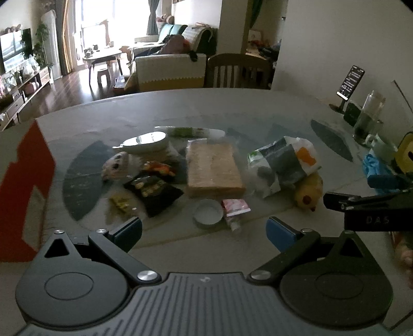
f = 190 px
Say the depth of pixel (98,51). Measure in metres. 2.68
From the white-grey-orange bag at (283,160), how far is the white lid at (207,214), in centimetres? 13
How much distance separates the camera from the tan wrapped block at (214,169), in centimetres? 28
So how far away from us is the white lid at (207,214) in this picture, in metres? 0.25
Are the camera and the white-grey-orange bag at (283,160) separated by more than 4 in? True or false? True
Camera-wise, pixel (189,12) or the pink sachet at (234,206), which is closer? pink sachet at (234,206)
